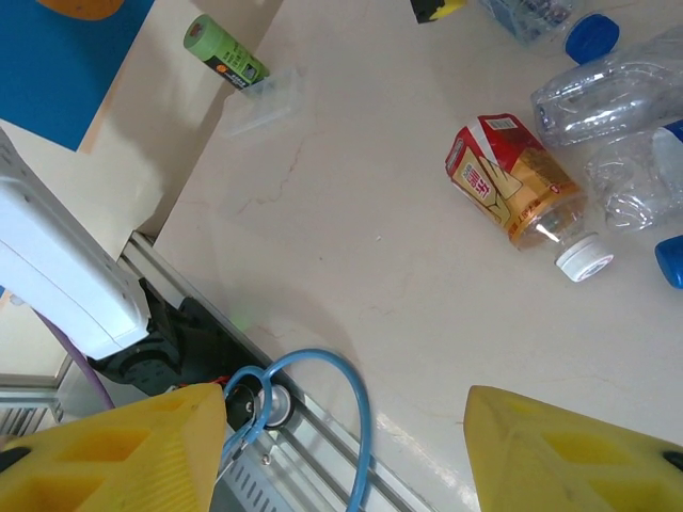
Relative to the jaws, the side-to-side position of the white cap at (587, 256) is six inches right.
Measured left/right from the fingertips, the blue cap at (593, 36) sits seven inches right.
To point right at the blue cap at (593, 36), the image-frame shift for the gripper is up.
Seen from the camera, the blue cap at (593, 36) lies at a depth of twelve inches.
Looking down the gripper's axis, the fingertips are behind the white cap at (587, 256) by seven inches.
